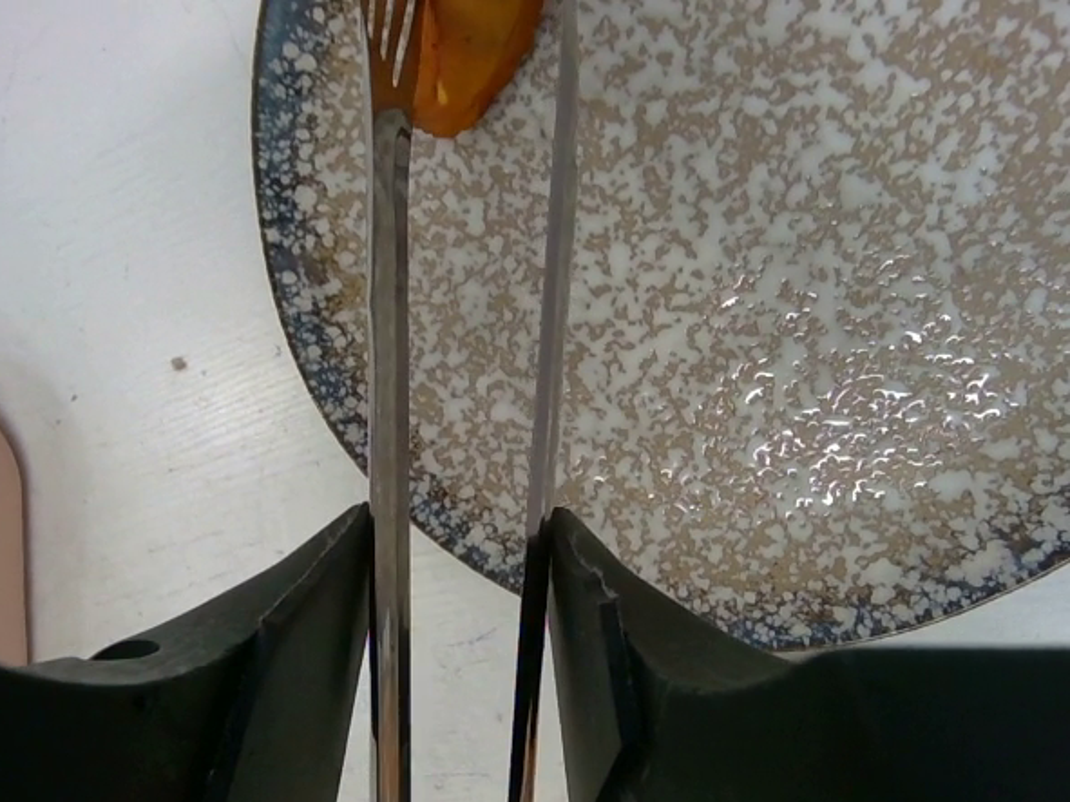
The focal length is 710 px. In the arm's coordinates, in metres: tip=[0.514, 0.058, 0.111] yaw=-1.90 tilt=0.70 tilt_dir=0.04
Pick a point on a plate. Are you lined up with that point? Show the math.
Plate: at (819, 402)
Going straight down, the gripper lands at: (546, 441)
Gap right in the picture ≈ 0.078 m
Gap up in the picture ≈ 0.016 m
Picture right, in the arm's axes = (cos(yaw), sin(yaw)) = (cos(-1.90), sin(-1.90)) = (-0.323, -0.946)
Picture up, in the arm's axes = (-sin(yaw), cos(yaw)) = (0.946, -0.323)
Move = gap right × picture right + gap up × picture up = 0.078 × (-0.323, -0.946) + 0.016 × (0.946, -0.323) = (-0.010, -0.079) m
New position = tip + move = (0.514, 0.058) + (-0.010, -0.079) = (0.504, -0.021) m
Distance to move = √((-0.010)² + (-0.079)²) = 0.080 m
Lined up (within 0.02 m)? 0.080 ≥ 0.02, so no
